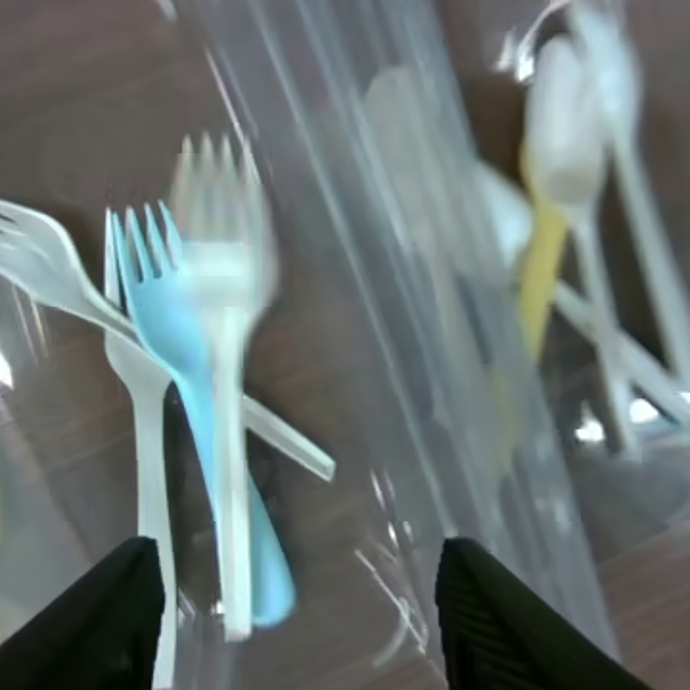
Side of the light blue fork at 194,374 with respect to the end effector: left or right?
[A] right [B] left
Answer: [B]
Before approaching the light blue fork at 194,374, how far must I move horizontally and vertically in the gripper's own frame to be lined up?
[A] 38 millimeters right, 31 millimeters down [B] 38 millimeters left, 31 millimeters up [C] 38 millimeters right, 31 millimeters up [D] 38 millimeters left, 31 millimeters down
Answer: [D]
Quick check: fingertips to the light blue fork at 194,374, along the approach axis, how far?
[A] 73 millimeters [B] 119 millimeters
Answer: [B]
